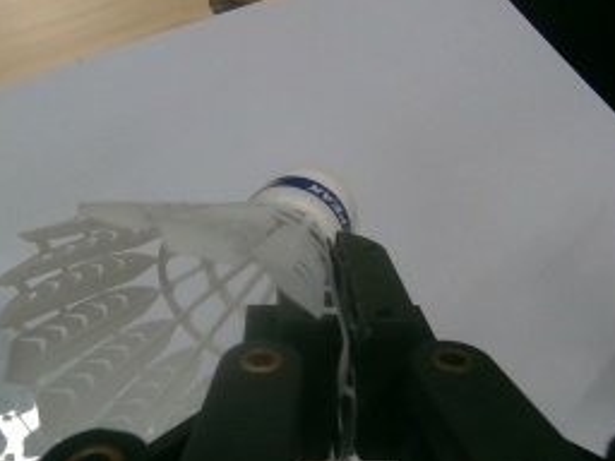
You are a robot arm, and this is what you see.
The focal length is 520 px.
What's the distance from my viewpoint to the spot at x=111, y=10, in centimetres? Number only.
40.0

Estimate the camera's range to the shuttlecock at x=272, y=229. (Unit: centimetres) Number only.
11.3

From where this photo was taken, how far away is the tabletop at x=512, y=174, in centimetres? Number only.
42.9

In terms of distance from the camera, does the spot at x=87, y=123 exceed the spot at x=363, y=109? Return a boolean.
False

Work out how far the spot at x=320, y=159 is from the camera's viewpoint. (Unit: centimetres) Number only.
37.7

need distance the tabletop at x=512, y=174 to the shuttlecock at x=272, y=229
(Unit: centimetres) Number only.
36.2

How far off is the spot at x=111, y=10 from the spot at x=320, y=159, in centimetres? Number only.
20.2

